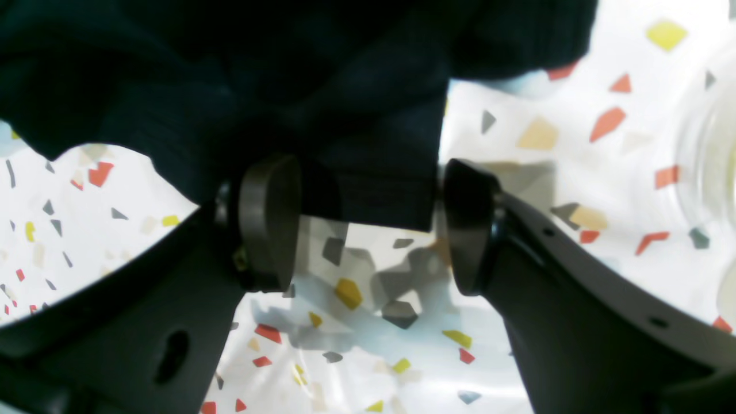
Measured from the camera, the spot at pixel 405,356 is 14 centimeters away.
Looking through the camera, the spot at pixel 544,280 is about 7 centimeters away.
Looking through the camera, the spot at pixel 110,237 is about 15 centimeters away.
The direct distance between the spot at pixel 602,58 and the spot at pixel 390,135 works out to 7 centimeters.
